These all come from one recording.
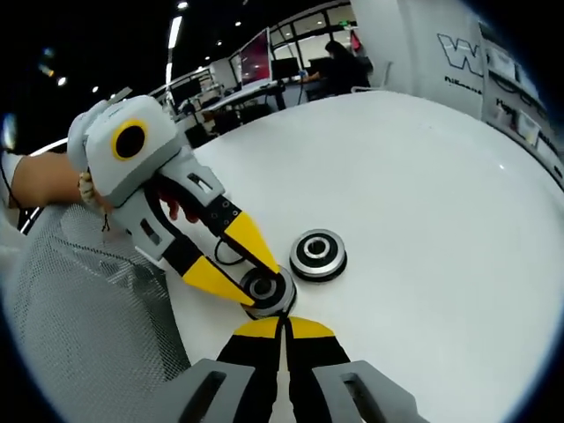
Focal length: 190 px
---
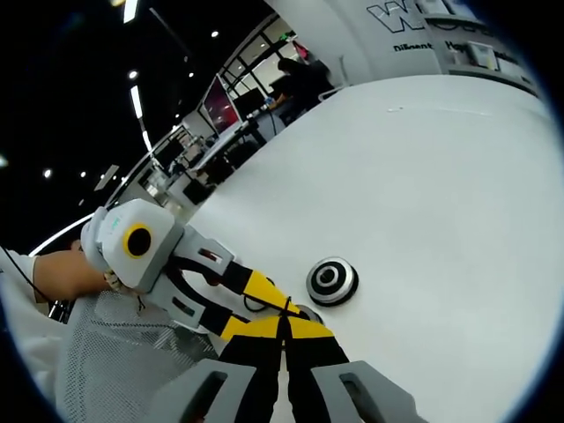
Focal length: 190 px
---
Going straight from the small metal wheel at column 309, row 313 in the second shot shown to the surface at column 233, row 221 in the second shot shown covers 27 cm.
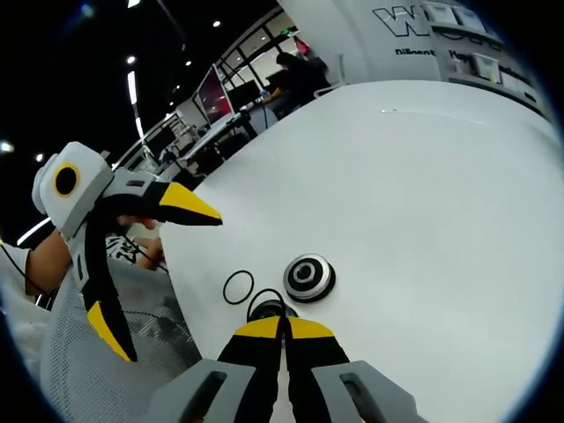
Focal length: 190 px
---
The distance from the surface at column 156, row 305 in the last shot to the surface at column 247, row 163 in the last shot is 39 cm.
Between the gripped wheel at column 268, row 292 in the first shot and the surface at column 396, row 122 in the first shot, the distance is 47 cm.
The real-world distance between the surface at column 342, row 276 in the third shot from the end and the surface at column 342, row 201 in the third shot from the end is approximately 9 cm.
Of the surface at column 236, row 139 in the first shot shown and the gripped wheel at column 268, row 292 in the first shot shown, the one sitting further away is the surface at column 236, row 139 in the first shot shown.
